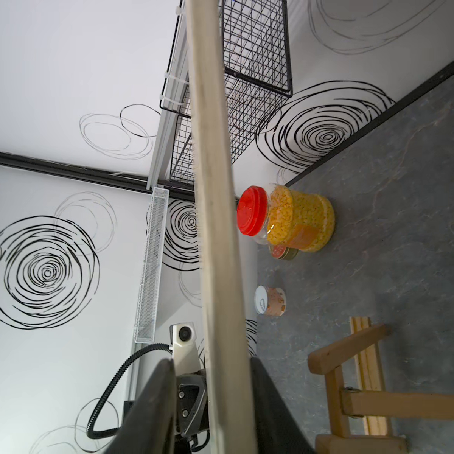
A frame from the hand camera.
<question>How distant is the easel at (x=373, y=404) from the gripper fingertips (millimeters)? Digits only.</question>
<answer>261</answer>
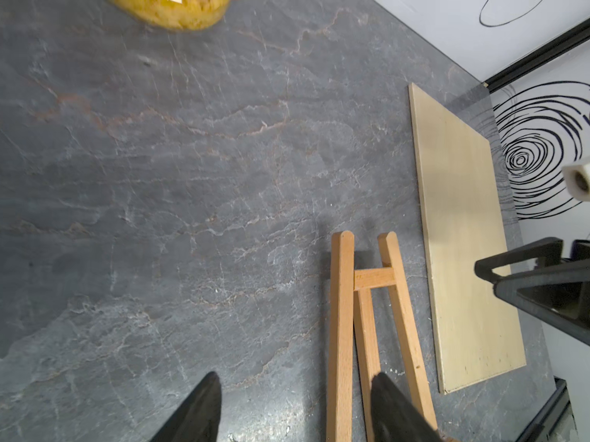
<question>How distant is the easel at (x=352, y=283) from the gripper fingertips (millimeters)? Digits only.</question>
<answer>160</answer>
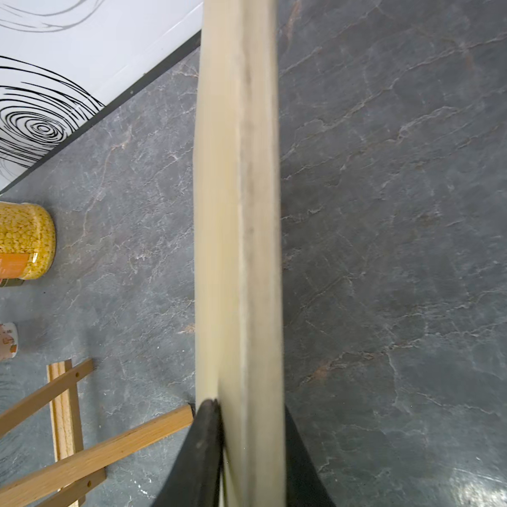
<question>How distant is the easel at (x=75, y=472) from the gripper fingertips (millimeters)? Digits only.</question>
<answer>292</answer>
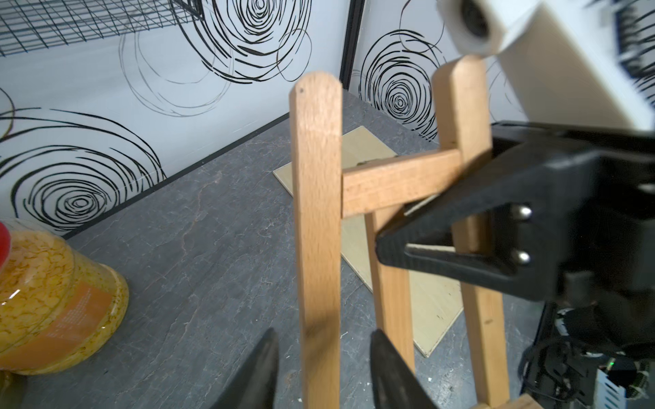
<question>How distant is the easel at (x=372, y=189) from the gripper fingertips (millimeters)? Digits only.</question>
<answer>61</answer>
